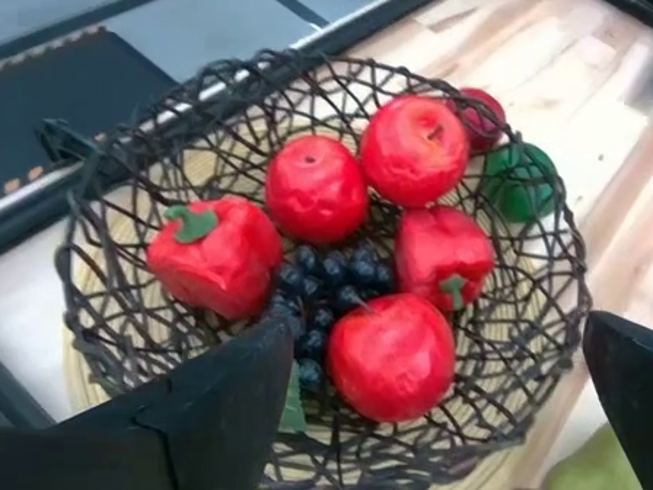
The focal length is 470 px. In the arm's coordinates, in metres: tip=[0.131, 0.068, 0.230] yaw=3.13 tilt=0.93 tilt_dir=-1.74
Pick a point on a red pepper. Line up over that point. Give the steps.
Red pepper: pixel (213, 250)
Where the gripper would land: (343, 467)
Offset right in the picture ~ -0.089 m
Offset up in the picture ~ 0.111 m
Picture right, in the arm's axes = (cos(yaw), sin(yaw)) = (cos(3.13), sin(3.13)) = (-1.000, 0.012)
Picture up, in the arm's axes = (-sin(yaw), cos(yaw)) = (-0.012, -1.000)
Move = offset right * picture right + offset up * picture up = -0.089 * (-1.000, 0.012) + 0.111 * (-0.012, -1.000) = (0.088, -0.112) m
Target = tip + move = (0.131, 0.068) + (0.088, -0.112) = (0.219, -0.044) m
Distance to move = sqrt(0.088**2 + (-0.112)**2) = 0.142 m
Lined up before the move (within 0.02 m)? 0.142 >= 0.02, so no
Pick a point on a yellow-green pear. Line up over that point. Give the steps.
Yellow-green pear: pixel (589, 483)
Where the gripper would land: (343, 467)
Offset right in the picture ~ 0.159 m
Offset up in the picture ~ -0.005 m
Picture right, in the arm's axes = (cos(yaw), sin(yaw)) = (cos(3.13), sin(3.13)) = (-1.000, 0.012)
Picture up, in the arm's axes = (-sin(yaw), cos(yaw)) = (-0.012, -1.000)
Move = offset right * picture right + offset up * picture up = 0.159 * (-1.000, 0.012) + (-0.005) * (-0.012, -1.000) = (-0.159, 0.007) m
Target = tip + move = (0.131, 0.068) + (-0.159, 0.007) = (-0.028, 0.075) m
Distance to move = sqrt((-0.159)**2 + 0.007**2) = 0.159 m
Lined up before the move (within 0.02 m)? 0.159 >= 0.02, so no
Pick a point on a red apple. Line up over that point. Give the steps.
Red apple: pixel (414, 140)
Where the gripper would land: (343, 467)
Offset right in the picture ~ 0.030 m
Offset up in the picture ~ 0.200 m
Picture right, in the arm's axes = (cos(yaw), sin(yaw)) = (cos(3.13), sin(3.13)) = (-1.000, 0.012)
Picture up, in the arm's axes = (-sin(yaw), cos(yaw)) = (-0.012, -1.000)
Move = offset right * picture right + offset up * picture up = 0.030 * (-1.000, 0.012) + 0.200 * (-0.012, -1.000) = (-0.032, -0.200) m
Target = tip + move = (0.131, 0.068) + (-0.032, -0.200) = (0.099, -0.132) m
Distance to move = sqrt((-0.032)**2 + (-0.200)**2) = 0.203 m
Lined up before the move (within 0.02 m)? 0.203 >= 0.02, so no
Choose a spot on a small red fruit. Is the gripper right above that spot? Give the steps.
Small red fruit: pixel (314, 184)
Where the gripper would land: (343, 467)
Offset right in the picture ~ -0.036 m
Offset up in the picture ~ 0.181 m
Picture right, in the arm's axes = (cos(yaw), sin(yaw)) = (cos(3.13), sin(3.13)) = (-1.000, 0.012)
Picture up, in the arm's axes = (-sin(yaw), cos(yaw)) = (-0.012, -1.000)
Move = offset right * picture right + offset up * picture up = -0.036 * (-1.000, 0.012) + 0.181 * (-0.012, -1.000) = (0.034, -0.181) m
Target = tip + move = (0.131, 0.068) + (0.034, -0.181) = (0.165, -0.113) m
Distance to move = sqrt(0.034**2 + (-0.181)**2) = 0.184 m
Lined up (within 0.02 m)? 0.184 >= 0.02, so no
